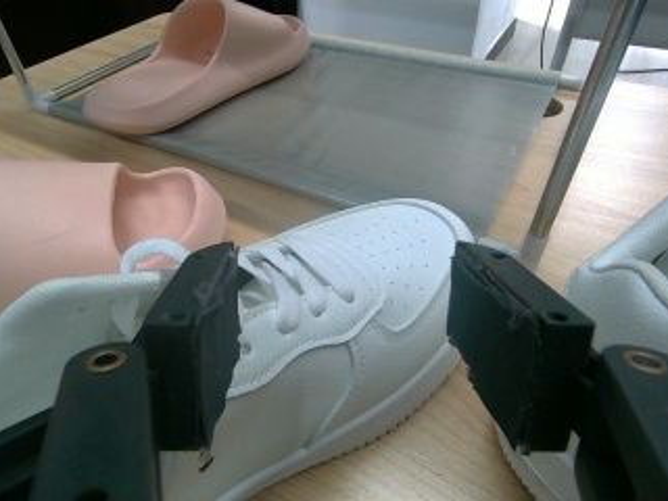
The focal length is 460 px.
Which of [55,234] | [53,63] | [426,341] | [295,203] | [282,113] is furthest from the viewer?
[53,63]

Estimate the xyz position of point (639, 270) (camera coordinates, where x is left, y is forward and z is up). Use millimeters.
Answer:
(-83, 129, -5)

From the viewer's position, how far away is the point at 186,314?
0.240 feet

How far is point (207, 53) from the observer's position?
1.421 ft

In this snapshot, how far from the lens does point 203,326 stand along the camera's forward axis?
0.073 meters

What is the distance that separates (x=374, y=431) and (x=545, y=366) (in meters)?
0.129

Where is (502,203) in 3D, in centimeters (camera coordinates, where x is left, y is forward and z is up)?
(-11.3, 31.4, 3.2)

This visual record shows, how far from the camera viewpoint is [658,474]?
5.2cm

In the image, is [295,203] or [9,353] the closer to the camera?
[9,353]

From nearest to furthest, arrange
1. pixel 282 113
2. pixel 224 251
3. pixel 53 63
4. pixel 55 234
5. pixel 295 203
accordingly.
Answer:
1. pixel 224 251
2. pixel 55 234
3. pixel 295 203
4. pixel 282 113
5. pixel 53 63

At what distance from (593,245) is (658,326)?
0.180m

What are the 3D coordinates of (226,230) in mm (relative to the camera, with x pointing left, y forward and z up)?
(72, 300, 13)

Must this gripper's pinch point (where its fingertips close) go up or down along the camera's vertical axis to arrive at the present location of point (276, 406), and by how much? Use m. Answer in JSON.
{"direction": "down", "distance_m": 0.042}

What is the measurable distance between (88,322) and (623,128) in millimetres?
412

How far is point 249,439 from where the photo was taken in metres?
0.140

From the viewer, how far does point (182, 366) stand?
7.0 cm

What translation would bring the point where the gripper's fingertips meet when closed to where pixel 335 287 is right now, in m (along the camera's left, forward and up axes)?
(0.001, 0.053, -0.007)

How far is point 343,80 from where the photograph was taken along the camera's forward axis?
1.490 ft

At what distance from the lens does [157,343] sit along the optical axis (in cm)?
7.0

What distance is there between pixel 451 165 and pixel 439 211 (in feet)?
0.448

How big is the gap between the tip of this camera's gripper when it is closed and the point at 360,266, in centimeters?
6.9

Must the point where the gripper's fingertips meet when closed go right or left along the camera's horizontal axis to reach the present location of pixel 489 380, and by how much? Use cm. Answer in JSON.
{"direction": "right", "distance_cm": 2.8}

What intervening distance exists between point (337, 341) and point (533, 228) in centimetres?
14.9

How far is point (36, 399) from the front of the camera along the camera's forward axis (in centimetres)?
14.7

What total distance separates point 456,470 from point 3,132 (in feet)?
1.535

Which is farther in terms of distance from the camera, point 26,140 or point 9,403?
point 26,140

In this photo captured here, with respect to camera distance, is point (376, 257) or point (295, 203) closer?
point (376, 257)
